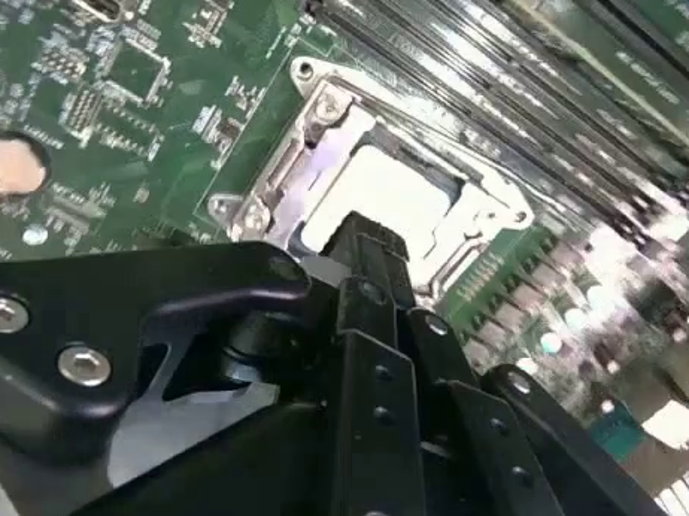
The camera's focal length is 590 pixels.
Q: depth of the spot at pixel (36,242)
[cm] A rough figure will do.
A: 21 cm.
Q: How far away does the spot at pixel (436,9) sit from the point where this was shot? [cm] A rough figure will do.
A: 19 cm.
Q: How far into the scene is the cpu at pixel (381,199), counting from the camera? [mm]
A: 209 mm.
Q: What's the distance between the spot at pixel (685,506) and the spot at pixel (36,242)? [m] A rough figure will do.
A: 0.27 m.
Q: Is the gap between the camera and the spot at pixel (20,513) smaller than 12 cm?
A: Yes.
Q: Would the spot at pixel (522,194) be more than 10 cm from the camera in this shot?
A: Yes.
